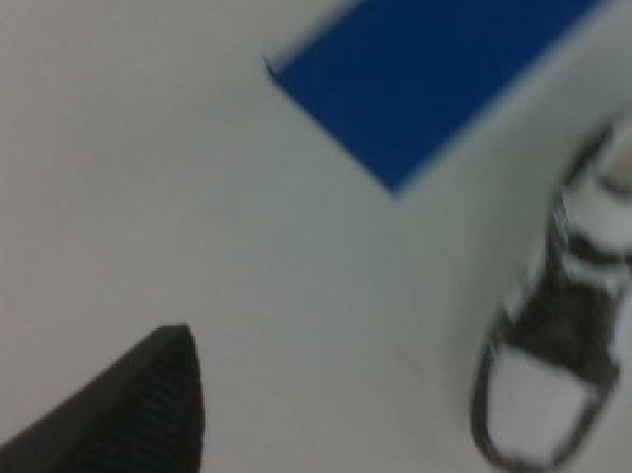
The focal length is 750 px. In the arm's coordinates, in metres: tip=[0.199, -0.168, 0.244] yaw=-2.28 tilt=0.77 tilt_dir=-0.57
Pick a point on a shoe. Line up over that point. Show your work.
Shoe: pixel (588, 290)
Spot straight below the gripper: (497, 424)
Offset right in the picture ~ 0.039 m
Offset up in the picture ~ 0.045 m
Picture right, in the arm's axes = (cos(yaw), sin(yaw)) = (cos(-2.28), sin(-2.28)) = (-0.651, -0.759)
Picture up, in the arm's axes = (-sin(yaw), cos(yaw)) = (0.759, -0.651)
Move = offset right * picture right + offset up * picture up = 0.039 * (-0.651, -0.759) + 0.045 * (0.759, -0.651) = (0.009, -0.059) m
Goal = tip + move = (0.199, -0.168) + (0.009, -0.059) = (0.208, -0.227) m
Distance to move = sqrt(0.009**2 + (-0.059)**2) = 0.060 m
Lined up before the move (within 0.02 m)? 0.060 >= 0.02, so no
